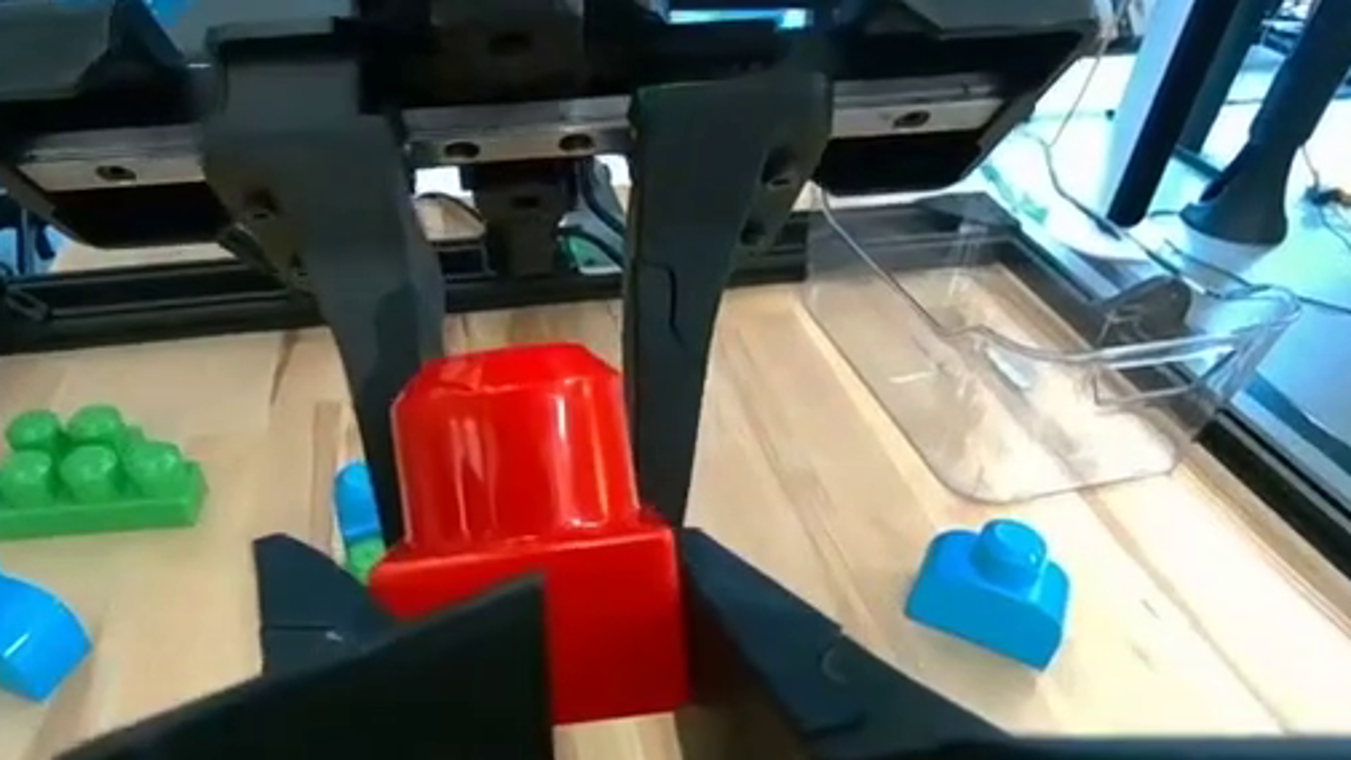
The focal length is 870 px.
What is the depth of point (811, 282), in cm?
59.8
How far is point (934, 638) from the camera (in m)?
0.399
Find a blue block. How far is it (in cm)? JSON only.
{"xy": [988, 598], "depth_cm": 37.7}
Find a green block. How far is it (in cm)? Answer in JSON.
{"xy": [86, 477], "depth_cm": 43.0}
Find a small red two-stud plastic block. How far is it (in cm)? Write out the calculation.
Pixel: (506, 416)
Edges: (388, 552), (662, 521)
Size in pixels = sqrt((662 - 388)^2 + (552 - 521)^2) = 276 px
Actual size: about 3.0 cm
Depth = focal length * actual size / size in pixels = 870 * 3.0 / 276 = 9.5 cm
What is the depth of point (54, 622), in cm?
37.0
